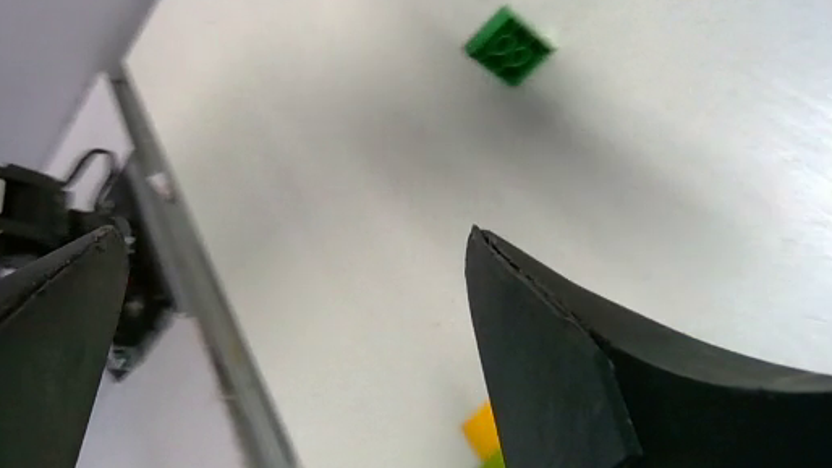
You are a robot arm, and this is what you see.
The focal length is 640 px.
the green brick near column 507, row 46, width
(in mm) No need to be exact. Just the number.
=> 30
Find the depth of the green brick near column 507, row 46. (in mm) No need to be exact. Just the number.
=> 343
